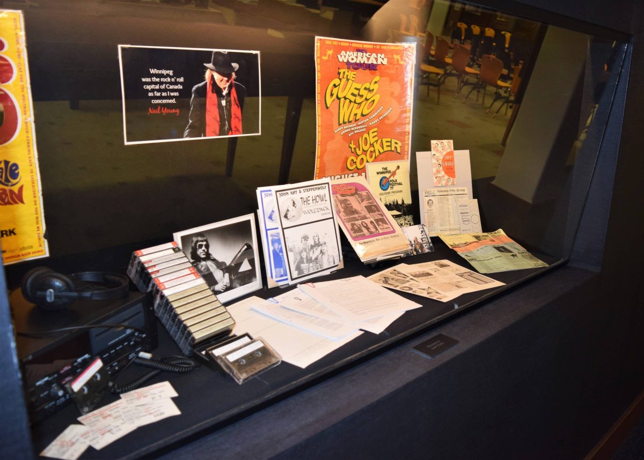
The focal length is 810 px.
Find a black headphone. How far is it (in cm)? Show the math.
Pixel: (71, 287)
Opposite edges: (23, 287), (129, 286)
Apparent size = sqrt((129 - 23)^2 + (287 - 286)^2) = 106 px
True size ≈ 21.0 cm
Depth = focal length * true size / apparent size = 810 * 21.0 / 106 = 160.5 cm
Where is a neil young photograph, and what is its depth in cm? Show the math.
Pixel: (225, 255)
Opposite edges: (200, 226), (254, 290)
Apparent size = sqrt((254 - 200)^2 + (290 - 226)^2) = 84 px
True size ≈ 20.1 cm
Depth = focal length * true size / apparent size = 810 * 20.1 / 84 = 193.8 cm
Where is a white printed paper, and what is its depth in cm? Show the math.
Pixel: (283, 335)
Opposite edges: (228, 312), (328, 353)
Apparent size = sqrt((328 - 228)^2 + (353 - 312)^2) = 108 px
True size ≈ 24.4 cm
Depth = focal length * true size / apparent size = 810 * 24.4 / 108 = 183.0 cm
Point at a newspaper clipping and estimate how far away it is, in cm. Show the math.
Pixel: (492, 252)
Opposite edges: (438, 235), (547, 265)
Apparent size = sqrt((547 - 438)^2 + (265 - 235)^2) = 113 px
True size ≈ 34.0 cm
Depth = focal length * true size / apparent size = 810 * 34.0 / 113 = 243.7 cm
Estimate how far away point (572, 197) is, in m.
2.620
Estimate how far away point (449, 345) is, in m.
1.932
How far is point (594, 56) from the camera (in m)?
2.422
